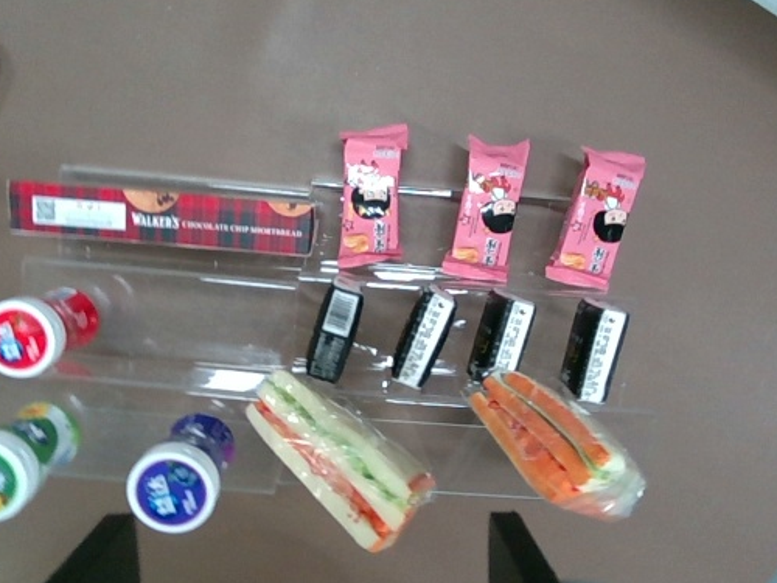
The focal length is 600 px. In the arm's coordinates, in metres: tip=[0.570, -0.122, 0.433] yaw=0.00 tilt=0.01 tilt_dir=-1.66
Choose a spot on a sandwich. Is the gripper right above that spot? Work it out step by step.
Sandwich: pixel (361, 476)
Going straight down, the gripper lands at: (345, 329)
Offset right in the picture ~ 0.010 m
Offset up in the picture ~ -0.077 m
Picture right, in the arm's axes = (cos(yaw), sin(yaw)) = (cos(0.00), sin(0.00)) = (1.000, 0.000)
Picture up, in the arm's axes = (-sin(yaw), cos(yaw)) = (0.000, 1.000)
Move = offset right * picture right + offset up * picture up = 0.010 * (1.000, 0.000) + (-0.077) * (0.000, 1.000) = (0.010, -0.077) m
Target = tip + move = (0.570, -0.122) + (0.010, -0.077) = (0.580, -0.199) m
Distance to move = sqrt(0.010**2 + (-0.077)**2) = 0.078 m
Lined up (within 0.02 m)? 0.078 >= 0.02, so no
